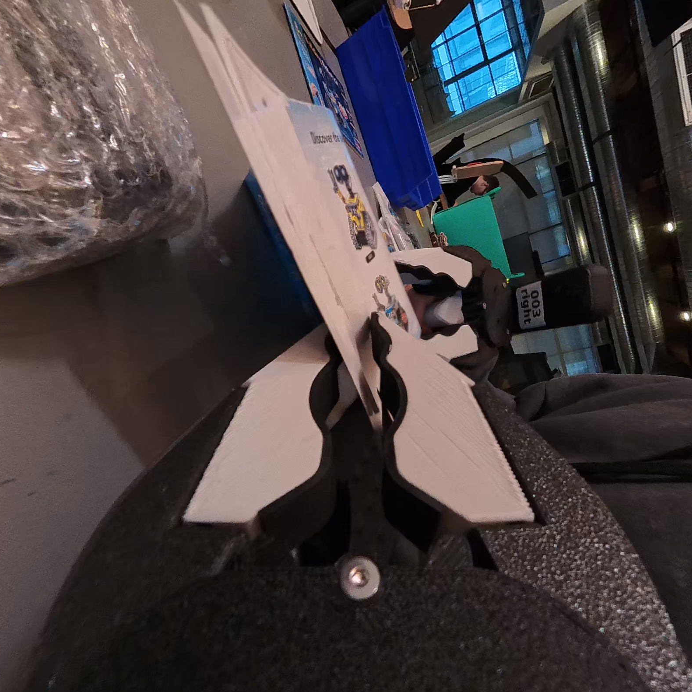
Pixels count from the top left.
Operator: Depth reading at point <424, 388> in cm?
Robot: about 9.3 cm
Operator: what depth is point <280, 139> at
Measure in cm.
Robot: about 10.8 cm
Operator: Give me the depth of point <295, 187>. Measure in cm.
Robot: about 11.0 cm
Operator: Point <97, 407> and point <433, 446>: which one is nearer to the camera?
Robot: point <433, 446>
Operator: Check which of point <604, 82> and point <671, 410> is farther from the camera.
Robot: point <604, 82>
